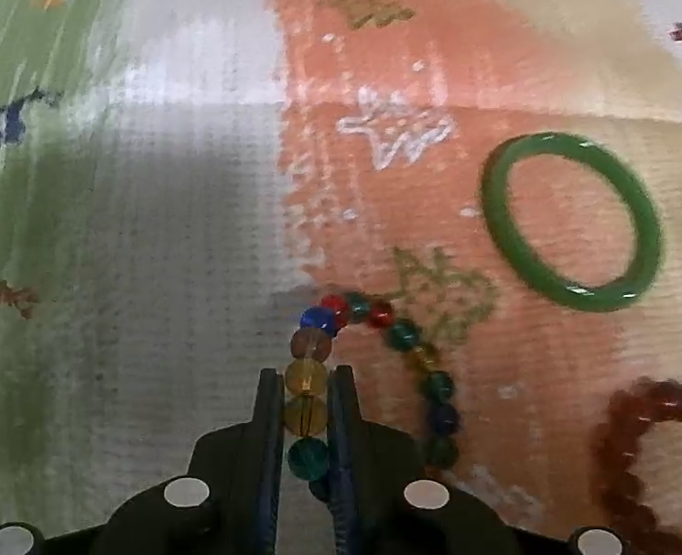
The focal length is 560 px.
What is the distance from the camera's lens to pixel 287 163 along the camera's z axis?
0.188 meters

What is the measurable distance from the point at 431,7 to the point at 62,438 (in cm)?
22.9

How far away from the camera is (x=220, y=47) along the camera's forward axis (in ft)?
0.678

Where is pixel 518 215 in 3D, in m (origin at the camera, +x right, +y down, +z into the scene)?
(0.063, -0.021, 0.192)

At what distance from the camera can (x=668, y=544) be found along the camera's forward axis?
146 mm

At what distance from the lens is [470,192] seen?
0.635ft

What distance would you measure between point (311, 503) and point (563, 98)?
0.191 metres

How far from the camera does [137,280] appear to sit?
162 mm

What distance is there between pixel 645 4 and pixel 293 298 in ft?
0.921

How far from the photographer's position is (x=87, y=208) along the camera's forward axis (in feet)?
0.555

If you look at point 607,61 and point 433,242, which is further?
point 607,61

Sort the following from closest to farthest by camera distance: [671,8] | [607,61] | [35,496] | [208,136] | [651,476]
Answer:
[35,496] → [651,476] → [208,136] → [607,61] → [671,8]

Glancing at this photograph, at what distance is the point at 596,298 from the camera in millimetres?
182

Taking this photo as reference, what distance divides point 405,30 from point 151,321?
0.530 ft

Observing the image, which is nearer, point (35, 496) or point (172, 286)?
point (35, 496)

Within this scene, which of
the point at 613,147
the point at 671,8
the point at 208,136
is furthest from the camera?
the point at 671,8

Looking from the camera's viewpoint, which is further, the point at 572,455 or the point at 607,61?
the point at 607,61

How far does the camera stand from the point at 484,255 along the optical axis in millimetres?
183

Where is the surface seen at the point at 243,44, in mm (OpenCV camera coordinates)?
(-38, -93, 208)

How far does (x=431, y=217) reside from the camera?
187 millimetres

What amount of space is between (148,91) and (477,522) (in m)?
0.183

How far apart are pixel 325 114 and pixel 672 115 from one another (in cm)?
17.1

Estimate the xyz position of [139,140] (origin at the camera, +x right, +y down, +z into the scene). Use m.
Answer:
(-0.070, -0.047, 0.183)
